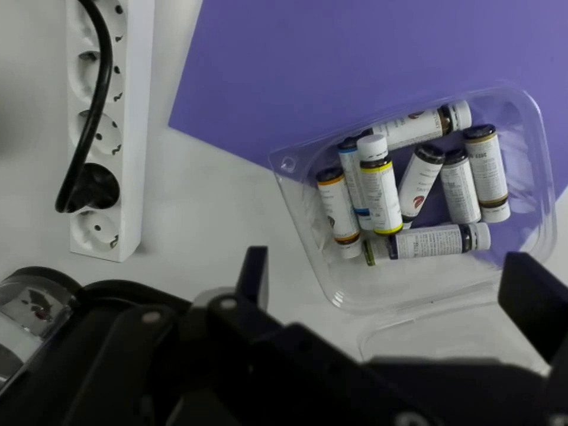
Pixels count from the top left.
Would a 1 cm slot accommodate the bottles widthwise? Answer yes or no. No.
